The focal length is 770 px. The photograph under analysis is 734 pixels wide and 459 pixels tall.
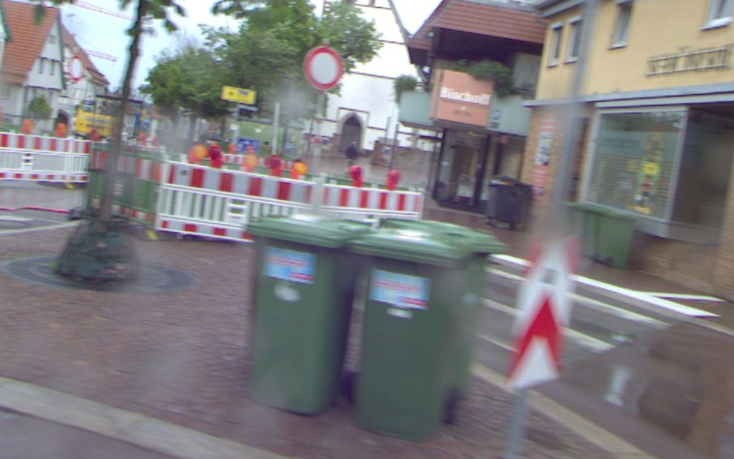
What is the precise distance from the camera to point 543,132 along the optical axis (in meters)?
21.7

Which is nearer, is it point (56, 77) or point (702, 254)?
point (702, 254)

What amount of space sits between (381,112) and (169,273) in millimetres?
68098

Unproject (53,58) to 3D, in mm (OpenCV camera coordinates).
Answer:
(-28223, -14764, 67121)

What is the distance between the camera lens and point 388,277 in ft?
13.6

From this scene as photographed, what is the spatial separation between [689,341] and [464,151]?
2532 cm

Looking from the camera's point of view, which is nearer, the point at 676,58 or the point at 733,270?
the point at 733,270

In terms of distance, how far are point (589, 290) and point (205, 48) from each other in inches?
1128

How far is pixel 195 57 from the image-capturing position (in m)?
36.8

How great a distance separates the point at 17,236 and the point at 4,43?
54329 millimetres

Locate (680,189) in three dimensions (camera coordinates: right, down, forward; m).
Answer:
(5.89, -0.76, 14.57)

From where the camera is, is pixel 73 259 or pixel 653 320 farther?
pixel 653 320

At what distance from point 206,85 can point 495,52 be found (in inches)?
460

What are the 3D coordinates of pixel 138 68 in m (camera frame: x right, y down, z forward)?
(-2.25, -1.53, 7.39)

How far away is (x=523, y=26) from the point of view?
83.5ft

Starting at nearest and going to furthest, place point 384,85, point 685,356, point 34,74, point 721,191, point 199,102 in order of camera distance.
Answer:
point 685,356 < point 721,191 < point 199,102 < point 34,74 < point 384,85

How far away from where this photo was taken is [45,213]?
468 inches

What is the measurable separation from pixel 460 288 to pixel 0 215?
912 centimetres

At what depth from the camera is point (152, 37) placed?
24.4 feet

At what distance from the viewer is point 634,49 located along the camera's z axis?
674 inches

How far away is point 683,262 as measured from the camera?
14696 millimetres

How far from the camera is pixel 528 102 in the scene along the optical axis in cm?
2575

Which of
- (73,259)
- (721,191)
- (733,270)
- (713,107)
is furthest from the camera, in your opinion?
(721,191)
